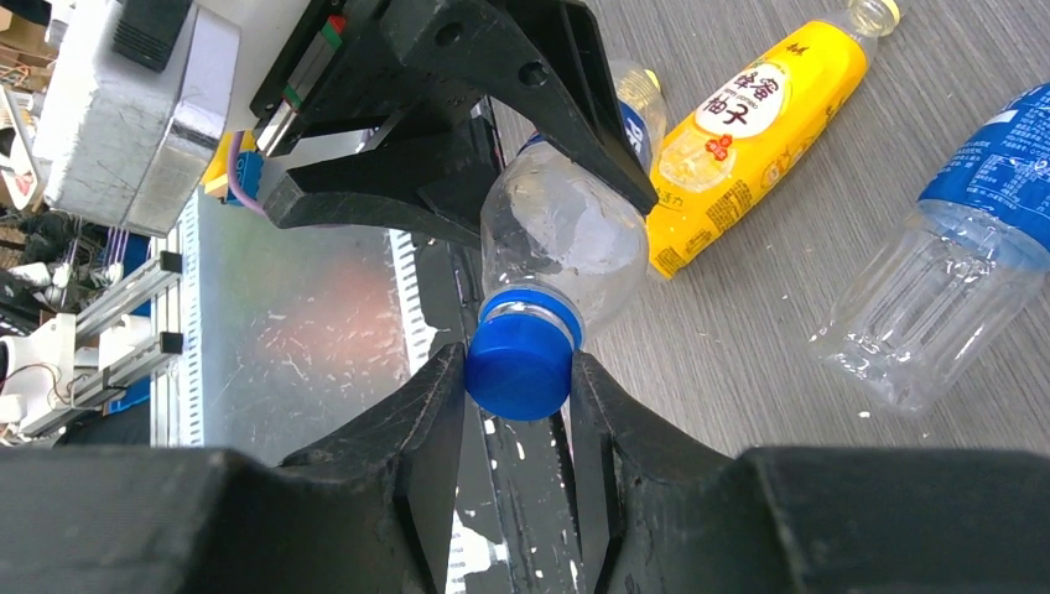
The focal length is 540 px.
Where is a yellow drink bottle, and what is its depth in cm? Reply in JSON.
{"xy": [742, 139], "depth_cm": 31.1}
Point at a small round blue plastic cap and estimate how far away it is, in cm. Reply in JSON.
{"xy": [519, 358], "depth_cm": 13.5}
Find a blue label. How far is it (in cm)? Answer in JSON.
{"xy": [993, 178], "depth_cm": 24.5}
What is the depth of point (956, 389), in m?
0.286
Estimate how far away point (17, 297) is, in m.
2.012
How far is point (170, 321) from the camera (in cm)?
72.1
